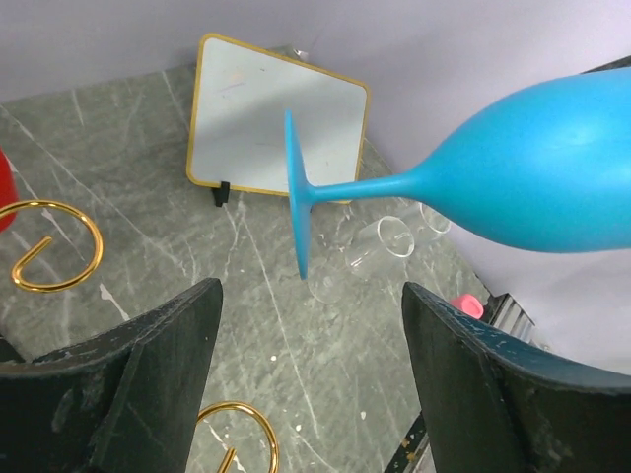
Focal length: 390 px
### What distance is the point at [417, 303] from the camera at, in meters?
0.126 m.

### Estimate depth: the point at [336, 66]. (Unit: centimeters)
85.8 cm.

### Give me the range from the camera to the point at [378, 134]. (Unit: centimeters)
87.4 cm.

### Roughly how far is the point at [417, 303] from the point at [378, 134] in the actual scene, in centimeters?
79.8 cm.

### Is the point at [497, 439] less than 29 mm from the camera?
No.

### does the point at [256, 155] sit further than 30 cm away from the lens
Yes.

